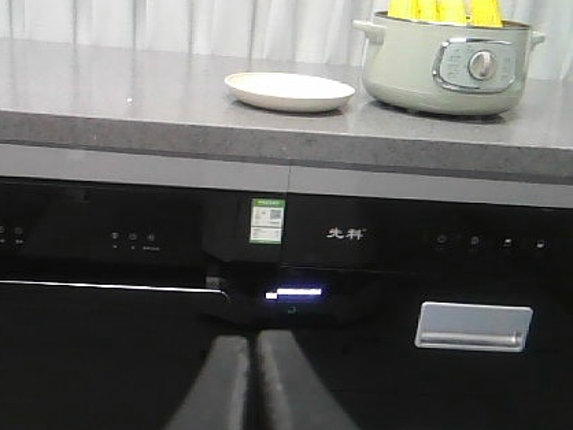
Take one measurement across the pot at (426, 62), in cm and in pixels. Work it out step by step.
Actual span ~ 23.3 cm
Endpoints: (365, 58), (526, 71)
Apparent span = sqrt((526 - 365)**2 + (71 - 58)**2) = 162 px
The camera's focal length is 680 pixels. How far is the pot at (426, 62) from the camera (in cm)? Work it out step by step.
Distance from the camera = focal length * actual span / apparent span = 680 * 23.3 / 162 = 97.8 cm
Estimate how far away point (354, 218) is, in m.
0.93
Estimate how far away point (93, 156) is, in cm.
88.3
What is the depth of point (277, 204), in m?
0.92
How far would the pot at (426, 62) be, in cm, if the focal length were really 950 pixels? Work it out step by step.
Distance from the camera = focal length * actual span / apparent span = 950 * 23.3 / 162 = 136.6 cm
